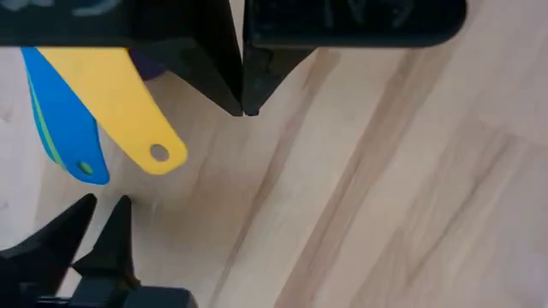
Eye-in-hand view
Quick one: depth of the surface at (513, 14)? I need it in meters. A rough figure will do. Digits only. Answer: 0.15
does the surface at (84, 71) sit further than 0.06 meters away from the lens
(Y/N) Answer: Y
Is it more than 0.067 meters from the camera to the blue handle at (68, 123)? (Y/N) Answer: Y
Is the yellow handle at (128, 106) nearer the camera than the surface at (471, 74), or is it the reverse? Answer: yellow handle at (128, 106)
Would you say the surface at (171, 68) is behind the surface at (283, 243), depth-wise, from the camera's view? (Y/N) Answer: N
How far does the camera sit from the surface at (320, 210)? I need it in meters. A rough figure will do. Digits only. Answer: 0.19
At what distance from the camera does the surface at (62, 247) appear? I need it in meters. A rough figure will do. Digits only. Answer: 0.20
